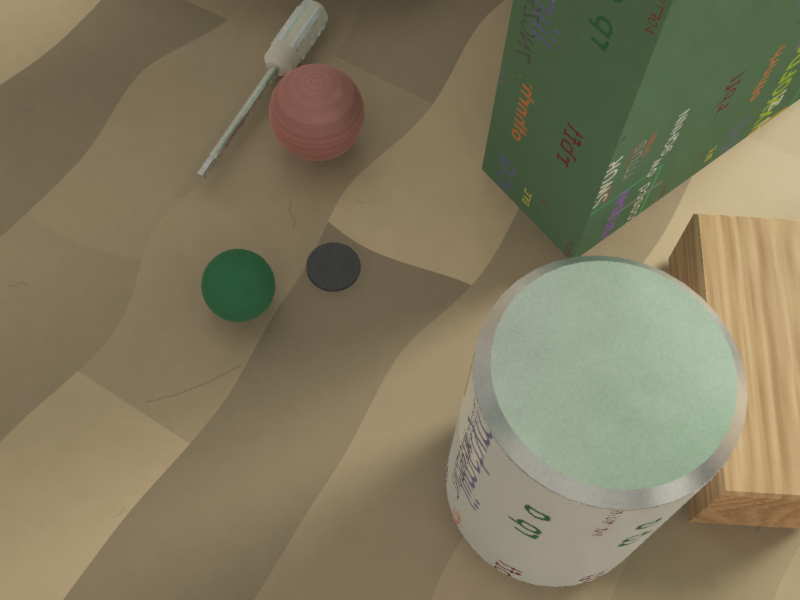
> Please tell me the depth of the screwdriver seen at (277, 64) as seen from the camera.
About 43.0 centimeters
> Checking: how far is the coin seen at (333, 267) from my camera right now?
About 39.6 centimeters
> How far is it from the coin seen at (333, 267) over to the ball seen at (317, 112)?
About 6.2 centimeters
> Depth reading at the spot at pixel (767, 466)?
About 32.6 centimeters
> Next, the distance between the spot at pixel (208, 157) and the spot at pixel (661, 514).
About 24.0 centimeters
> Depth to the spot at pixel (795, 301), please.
About 35.5 centimeters
